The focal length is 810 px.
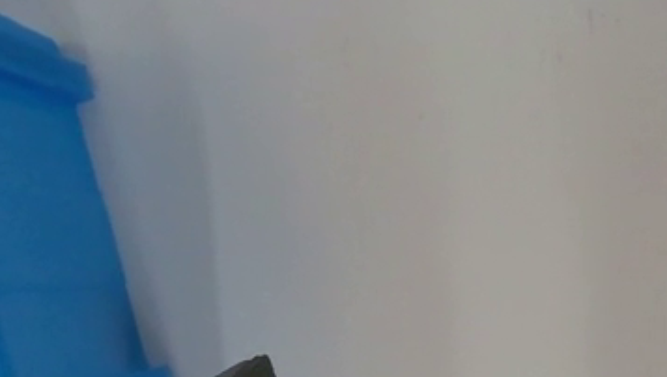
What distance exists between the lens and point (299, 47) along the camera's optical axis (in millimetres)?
369

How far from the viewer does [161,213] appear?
0.38 metres

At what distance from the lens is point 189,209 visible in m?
0.37

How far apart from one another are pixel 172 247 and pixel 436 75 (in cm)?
13.7

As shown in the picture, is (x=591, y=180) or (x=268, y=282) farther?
(x=268, y=282)

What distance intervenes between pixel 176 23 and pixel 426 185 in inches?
5.14

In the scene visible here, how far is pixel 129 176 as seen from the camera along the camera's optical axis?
0.38 m

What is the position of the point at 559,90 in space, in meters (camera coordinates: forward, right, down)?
(0.338, 0.095, -0.042)

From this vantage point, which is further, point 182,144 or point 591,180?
point 182,144

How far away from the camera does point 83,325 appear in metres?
0.33

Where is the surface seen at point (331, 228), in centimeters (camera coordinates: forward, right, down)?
(35.7, 0.0, 1.8)

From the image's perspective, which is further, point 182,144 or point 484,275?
point 182,144

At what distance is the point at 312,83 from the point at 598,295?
15.3cm

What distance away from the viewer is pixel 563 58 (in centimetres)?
33.9

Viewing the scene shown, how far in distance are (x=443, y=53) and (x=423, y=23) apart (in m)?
0.02

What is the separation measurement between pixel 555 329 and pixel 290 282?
0.381 ft

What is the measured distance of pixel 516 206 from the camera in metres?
0.34

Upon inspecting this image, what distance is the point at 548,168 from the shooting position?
336 mm

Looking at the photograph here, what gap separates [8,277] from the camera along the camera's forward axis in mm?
298

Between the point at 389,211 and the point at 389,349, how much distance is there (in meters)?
0.06

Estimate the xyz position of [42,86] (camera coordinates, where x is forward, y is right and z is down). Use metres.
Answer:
(0.358, -0.112, -0.039)
